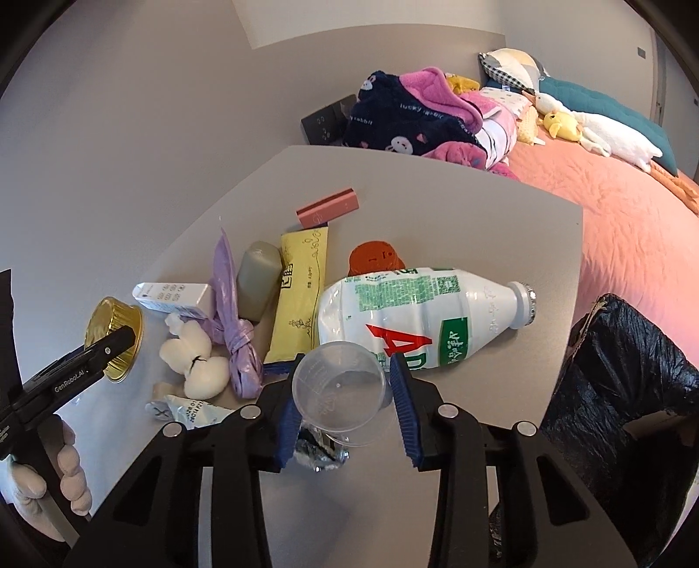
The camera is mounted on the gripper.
<question>Which is further into the scene, the orange lid at (x=375, y=258) or the point at (x=188, y=315)?</question>
<answer>the point at (x=188, y=315)</answer>
<question>Which is further into the scene, the yellow packet at (x=299, y=301) or the pink box at (x=328, y=207)?</question>
<answer>the pink box</answer>
<question>Which is further into the scene, the crushed white bottle at (x=419, y=318) or the knotted purple bag at (x=231, y=315)?</question>
<answer>the knotted purple bag</answer>
<question>Which is further into the scene, the foil wrapper at (x=318, y=450) or the point at (x=472, y=259)?</question>
<answer>the point at (x=472, y=259)</answer>
